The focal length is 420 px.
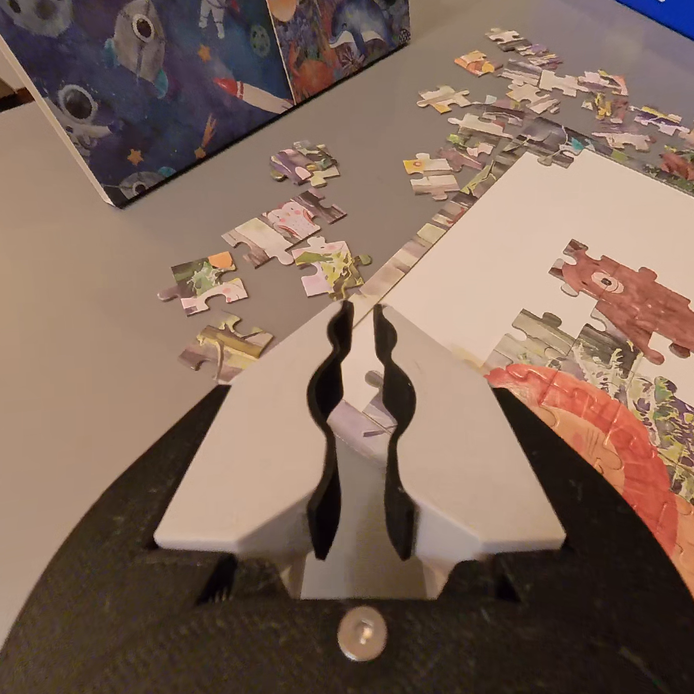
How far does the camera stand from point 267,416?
0.089 metres

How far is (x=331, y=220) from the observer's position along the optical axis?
251 millimetres

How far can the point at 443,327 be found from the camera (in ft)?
0.698

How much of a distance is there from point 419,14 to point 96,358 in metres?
0.436

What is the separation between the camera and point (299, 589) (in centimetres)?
14.2

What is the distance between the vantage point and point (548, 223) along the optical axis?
0.257m

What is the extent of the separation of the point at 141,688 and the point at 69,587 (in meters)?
0.021

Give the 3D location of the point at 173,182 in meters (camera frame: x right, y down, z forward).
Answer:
(-0.106, -0.101, 0.264)

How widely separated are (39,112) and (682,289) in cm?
42.7

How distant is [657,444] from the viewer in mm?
182

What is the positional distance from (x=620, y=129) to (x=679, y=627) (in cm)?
37.8

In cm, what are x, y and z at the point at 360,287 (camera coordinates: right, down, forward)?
(0.8, -3.2, 22.4)

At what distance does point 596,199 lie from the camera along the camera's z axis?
0.270 meters

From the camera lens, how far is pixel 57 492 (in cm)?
16.7

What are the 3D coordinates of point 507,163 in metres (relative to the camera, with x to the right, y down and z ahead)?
(0.113, -0.129, 0.287)

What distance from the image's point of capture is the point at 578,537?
0.206ft
